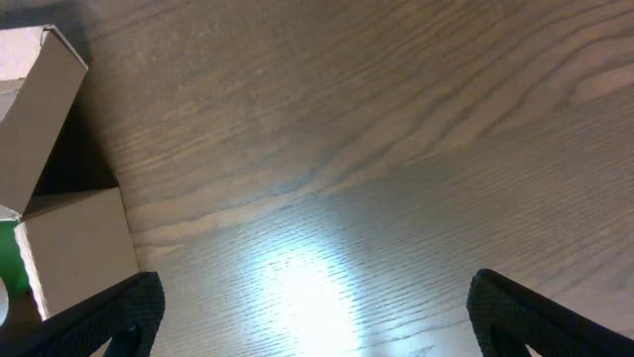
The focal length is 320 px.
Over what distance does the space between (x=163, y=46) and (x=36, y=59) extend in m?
0.088

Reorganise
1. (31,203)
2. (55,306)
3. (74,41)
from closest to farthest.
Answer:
1. (55,306)
2. (31,203)
3. (74,41)

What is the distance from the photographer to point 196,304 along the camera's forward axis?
12.56 inches

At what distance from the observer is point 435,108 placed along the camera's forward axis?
272 millimetres

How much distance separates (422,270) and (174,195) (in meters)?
0.242

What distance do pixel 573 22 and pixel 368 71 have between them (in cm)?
16.6

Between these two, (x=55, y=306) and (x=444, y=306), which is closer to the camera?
(x=55, y=306)

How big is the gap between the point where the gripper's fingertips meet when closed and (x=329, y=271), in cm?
21.8

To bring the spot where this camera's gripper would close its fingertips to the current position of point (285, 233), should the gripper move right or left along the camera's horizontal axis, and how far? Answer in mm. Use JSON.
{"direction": "left", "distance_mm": 26}

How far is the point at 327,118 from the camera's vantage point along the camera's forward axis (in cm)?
27.8

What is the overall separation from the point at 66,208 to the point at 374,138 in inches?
9.70

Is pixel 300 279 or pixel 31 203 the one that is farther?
pixel 300 279

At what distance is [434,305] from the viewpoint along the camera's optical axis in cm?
30.7

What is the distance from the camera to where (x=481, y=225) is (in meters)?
0.290

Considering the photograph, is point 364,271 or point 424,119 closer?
point 424,119

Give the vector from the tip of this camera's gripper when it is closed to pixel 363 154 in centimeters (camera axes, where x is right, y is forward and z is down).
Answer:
(4.3, 18.8, -5.5)

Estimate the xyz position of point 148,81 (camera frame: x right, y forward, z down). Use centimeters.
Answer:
(-14.5, 27.9, -8.3)

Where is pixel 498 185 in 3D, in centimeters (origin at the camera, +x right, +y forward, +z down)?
(16.3, 28.2, 0.8)

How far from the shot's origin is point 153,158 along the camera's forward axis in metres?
0.292

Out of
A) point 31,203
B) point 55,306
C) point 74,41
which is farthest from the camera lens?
point 74,41

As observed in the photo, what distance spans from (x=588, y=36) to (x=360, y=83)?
0.186 meters

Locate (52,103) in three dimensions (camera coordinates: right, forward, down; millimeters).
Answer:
(-194, 236, -54)

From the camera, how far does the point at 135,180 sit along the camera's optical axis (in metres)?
0.297

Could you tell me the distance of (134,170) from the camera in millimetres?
295

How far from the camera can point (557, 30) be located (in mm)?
256

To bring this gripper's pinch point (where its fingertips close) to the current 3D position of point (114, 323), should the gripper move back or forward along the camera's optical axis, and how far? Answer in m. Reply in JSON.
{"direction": "back", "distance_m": 0.021}

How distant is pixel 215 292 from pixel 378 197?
184mm
